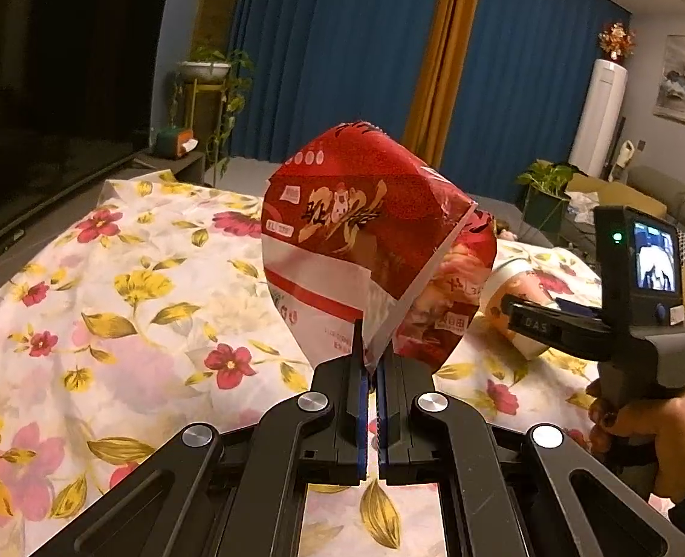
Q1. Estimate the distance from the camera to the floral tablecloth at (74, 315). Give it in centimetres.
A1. 25.8 centimetres

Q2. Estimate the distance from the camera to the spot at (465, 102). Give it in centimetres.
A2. 276.1 centimetres

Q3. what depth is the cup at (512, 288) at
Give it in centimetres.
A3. 31.2 centimetres

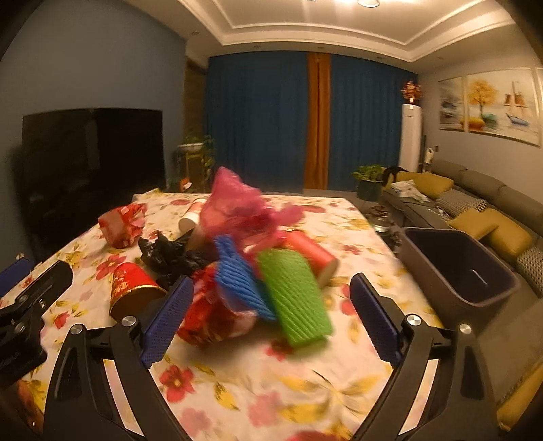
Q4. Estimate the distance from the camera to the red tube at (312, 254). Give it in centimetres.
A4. 28.1 centimetres

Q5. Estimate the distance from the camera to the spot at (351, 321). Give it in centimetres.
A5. 22.3 centimetres

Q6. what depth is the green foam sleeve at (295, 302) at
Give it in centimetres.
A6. 21.2 centimetres

